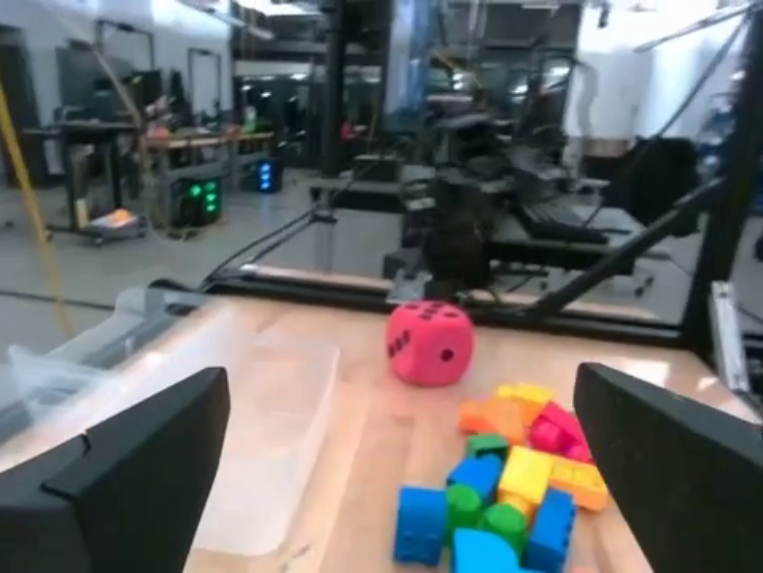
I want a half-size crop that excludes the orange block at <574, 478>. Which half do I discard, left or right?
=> right
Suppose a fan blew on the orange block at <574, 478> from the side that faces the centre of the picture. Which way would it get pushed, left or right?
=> right
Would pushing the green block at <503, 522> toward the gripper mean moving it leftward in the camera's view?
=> yes
